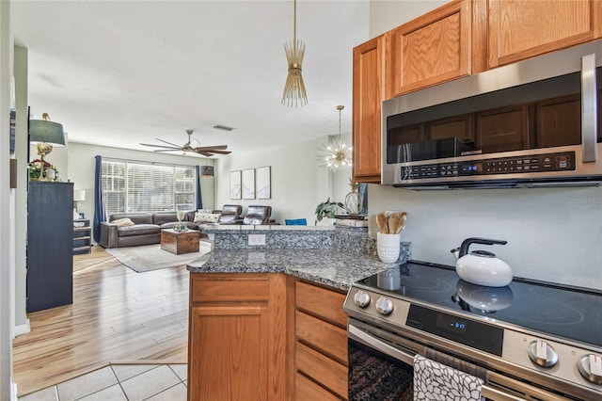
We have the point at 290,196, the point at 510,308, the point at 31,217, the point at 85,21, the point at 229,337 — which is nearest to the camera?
the point at 510,308

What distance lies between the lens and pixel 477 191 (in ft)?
4.71

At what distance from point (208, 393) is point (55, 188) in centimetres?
296

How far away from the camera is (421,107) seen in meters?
1.31

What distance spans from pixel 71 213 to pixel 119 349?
1.76 meters

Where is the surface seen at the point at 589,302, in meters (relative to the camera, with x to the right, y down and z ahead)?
(1.06, 0.38, 1.01)

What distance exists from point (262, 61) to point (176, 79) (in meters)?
1.16

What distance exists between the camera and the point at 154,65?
2.88m

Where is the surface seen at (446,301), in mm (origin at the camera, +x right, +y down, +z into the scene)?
(521, 363, 977)

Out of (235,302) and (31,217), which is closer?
(235,302)

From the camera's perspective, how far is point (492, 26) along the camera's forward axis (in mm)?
1168

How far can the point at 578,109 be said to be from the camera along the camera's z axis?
93 cm

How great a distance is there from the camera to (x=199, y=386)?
55.6 inches

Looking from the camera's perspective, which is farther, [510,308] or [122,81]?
[122,81]

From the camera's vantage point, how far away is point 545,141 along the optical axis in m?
0.99

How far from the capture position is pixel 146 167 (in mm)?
7941

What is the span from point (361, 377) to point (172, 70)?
10.8 feet

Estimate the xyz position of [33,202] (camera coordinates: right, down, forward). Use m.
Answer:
(-2.84, 0.02, 2.89)

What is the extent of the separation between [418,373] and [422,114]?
108cm

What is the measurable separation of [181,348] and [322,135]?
4.86 meters

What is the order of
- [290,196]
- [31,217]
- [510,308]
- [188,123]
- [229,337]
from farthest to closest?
[290,196] → [188,123] → [31,217] → [229,337] → [510,308]

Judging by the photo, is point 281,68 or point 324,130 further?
point 324,130

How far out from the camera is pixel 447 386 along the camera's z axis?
2.61 feet
